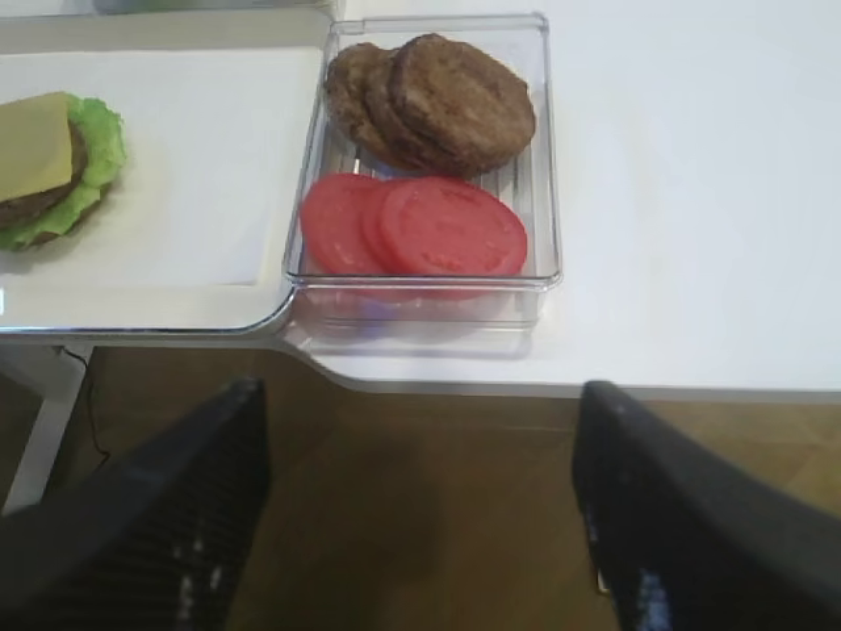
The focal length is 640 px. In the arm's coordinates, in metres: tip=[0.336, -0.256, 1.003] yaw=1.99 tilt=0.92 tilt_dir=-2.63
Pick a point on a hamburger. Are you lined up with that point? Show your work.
Hamburger: at (45, 170)
Spot straight below the gripper: (471, 567)
Error right in the picture ≈ -0.226 m
Error up in the picture ≈ 0.201 m
Picture right, in the arm's axes = (cos(yaw), sin(yaw)) = (cos(1.99), sin(1.99)) = (-0.407, 0.913)
Picture up, in the arm's axes = (-sin(yaw), cos(yaw)) = (-0.913, -0.407)
Move = error right × picture right + error up × picture up = -0.226 × (-0.407, 0.913) + 0.201 × (-0.913, -0.407) = (-0.092, -0.288) m
Target = tip + move = (0.336, -0.256) + (-0.092, -0.288) = (0.244, -0.544) m
Length of the move = √((-0.092)² + (-0.288)²) = 0.302 m
Lined up (within 0.02 m)? 0.302 ≥ 0.02, so no
